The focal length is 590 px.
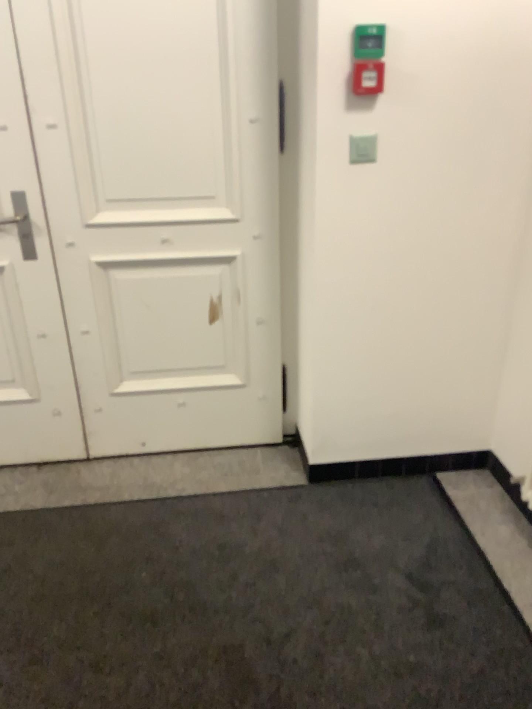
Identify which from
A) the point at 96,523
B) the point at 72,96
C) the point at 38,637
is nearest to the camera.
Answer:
the point at 38,637

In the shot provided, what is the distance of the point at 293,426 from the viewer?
8.34 feet

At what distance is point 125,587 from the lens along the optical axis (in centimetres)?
188

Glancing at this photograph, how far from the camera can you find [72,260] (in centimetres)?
220

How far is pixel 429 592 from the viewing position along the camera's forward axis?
6.02 feet

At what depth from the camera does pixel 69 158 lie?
205 centimetres

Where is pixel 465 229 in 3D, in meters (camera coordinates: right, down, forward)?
(0.68, -0.40, 2.00)

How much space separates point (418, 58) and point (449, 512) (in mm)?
1557

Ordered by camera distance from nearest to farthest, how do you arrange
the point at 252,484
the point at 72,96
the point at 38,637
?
1. the point at 38,637
2. the point at 72,96
3. the point at 252,484

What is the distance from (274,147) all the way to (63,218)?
0.81 metres

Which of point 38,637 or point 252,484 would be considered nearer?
point 38,637

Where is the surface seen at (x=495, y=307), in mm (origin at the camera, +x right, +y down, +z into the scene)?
(838, -143, 2129)

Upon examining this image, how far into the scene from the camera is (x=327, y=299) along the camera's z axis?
2.07 metres

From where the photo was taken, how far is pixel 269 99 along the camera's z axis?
6.68 feet

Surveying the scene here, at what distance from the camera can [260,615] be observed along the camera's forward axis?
1.77 metres

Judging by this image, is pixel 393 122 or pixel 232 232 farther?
pixel 232 232

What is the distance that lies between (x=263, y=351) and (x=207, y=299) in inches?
12.6

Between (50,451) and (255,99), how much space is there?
1642mm

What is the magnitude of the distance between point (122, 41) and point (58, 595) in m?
1.80

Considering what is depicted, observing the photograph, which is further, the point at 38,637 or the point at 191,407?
the point at 191,407

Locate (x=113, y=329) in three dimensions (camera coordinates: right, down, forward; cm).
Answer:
(-60, -7, 233)

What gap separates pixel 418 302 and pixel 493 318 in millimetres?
299

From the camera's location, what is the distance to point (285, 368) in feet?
8.07
